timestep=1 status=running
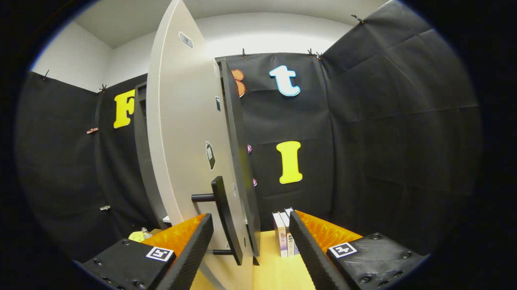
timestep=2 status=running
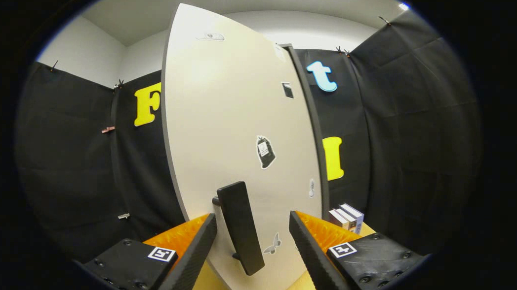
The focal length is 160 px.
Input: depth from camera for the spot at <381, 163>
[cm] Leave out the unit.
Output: 83.8
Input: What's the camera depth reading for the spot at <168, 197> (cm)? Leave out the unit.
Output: 75.0
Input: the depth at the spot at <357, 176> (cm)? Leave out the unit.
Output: 92.9
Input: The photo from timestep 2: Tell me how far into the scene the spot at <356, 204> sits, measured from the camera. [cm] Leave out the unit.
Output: 93.0
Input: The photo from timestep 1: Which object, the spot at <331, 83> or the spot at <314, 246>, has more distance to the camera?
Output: spot at <331, 83>
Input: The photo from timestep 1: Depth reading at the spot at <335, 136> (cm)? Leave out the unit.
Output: 101.7
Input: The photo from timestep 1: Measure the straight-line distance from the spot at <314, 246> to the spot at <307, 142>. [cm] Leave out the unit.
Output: 99.0
